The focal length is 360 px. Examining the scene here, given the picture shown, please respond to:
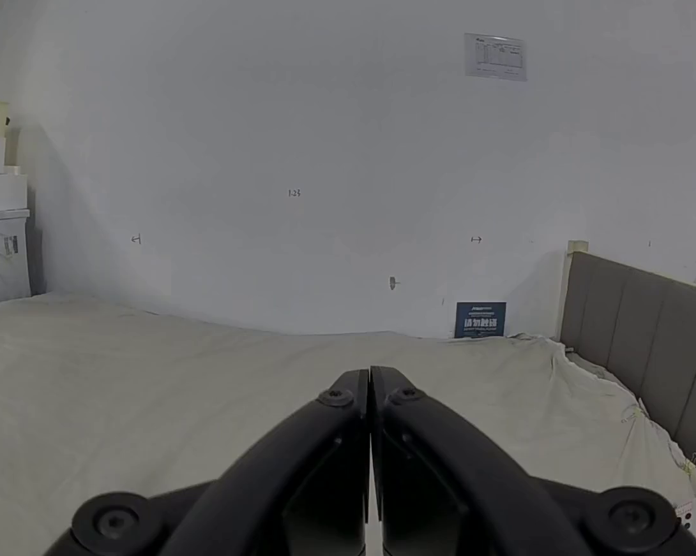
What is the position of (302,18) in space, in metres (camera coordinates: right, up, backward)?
(-0.176, 0.883, -1.028)

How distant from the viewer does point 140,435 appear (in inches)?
22.77

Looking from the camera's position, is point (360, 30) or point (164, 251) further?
point (164, 251)

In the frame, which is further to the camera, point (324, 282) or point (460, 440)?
point (324, 282)

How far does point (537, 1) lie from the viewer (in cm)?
92.2

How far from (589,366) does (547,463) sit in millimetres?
399

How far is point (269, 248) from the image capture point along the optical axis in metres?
1.209

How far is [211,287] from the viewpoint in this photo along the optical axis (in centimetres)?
126.0

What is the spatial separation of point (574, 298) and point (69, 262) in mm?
1964

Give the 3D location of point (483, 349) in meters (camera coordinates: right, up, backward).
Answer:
(0.402, -0.224, -1.038)

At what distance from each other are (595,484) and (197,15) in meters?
1.751

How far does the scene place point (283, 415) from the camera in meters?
0.714

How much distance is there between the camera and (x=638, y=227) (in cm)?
106.6

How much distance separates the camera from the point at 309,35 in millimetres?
1040

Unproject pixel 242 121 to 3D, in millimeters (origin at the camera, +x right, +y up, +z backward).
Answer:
(-368, 521, -1128)

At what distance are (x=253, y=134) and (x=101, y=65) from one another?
841 millimetres

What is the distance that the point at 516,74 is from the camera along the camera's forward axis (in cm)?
100.3

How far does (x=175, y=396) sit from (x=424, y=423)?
801 mm

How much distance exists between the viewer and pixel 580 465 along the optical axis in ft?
1.618

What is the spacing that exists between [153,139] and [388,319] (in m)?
1.080

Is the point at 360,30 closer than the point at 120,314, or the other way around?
the point at 360,30
